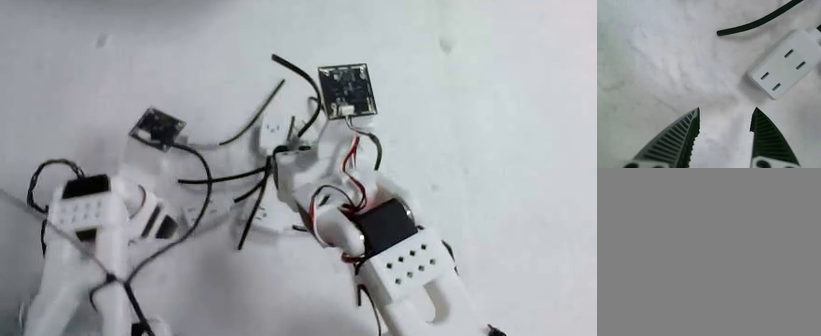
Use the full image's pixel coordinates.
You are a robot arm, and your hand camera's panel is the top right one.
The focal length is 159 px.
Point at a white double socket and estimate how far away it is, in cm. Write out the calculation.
Position in the image: (786, 68)
Opposite edges: (775, 43), (803, 76)
Size in the image = √((803 - 775)² + (76 - 43)²) = 43 px
Actual size ≈ 3.3 cm
Depth = focal length × actual size / size in the image = 159 × 3.3 / 43 = 12.2 cm
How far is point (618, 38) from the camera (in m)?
0.13
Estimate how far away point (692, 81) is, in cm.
13.5
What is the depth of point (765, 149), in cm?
8.4
